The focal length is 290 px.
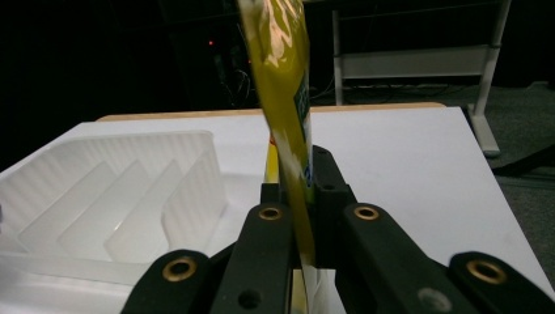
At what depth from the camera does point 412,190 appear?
312mm

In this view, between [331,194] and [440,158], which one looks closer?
[331,194]

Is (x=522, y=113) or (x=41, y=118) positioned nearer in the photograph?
(x=41, y=118)

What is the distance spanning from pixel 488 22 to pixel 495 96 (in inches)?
22.28

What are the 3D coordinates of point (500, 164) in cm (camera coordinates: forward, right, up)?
(127.8, 101.3, -3.4)

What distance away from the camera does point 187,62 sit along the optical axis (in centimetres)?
150.1

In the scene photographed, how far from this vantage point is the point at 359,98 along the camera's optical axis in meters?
2.004

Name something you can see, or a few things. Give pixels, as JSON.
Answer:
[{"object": "pouch", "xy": [288, 118]}]

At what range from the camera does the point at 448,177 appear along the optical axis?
0.318 m

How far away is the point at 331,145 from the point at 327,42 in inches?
65.34

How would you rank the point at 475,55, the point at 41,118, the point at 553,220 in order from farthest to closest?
the point at 475,55
the point at 41,118
the point at 553,220

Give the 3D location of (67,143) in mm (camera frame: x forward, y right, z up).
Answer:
(369, -274, 18)

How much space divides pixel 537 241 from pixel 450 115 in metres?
0.863

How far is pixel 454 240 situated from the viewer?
25.3 cm

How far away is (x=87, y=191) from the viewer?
0.346m

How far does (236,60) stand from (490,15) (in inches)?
57.53

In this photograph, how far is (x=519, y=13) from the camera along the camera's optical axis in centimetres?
147.7

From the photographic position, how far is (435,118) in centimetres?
42.0
